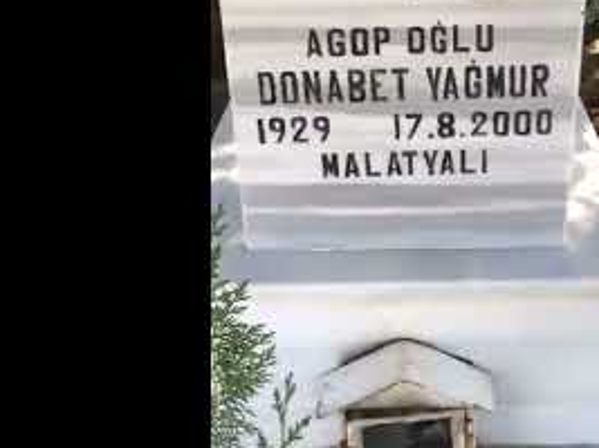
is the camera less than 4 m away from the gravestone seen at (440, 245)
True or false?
True.
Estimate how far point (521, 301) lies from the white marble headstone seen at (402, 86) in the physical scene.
~0.4 m.
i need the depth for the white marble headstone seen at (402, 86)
~2.8 m.
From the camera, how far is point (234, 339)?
~2.9 m.
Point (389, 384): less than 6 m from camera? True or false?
True.
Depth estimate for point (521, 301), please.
~3.0 m.
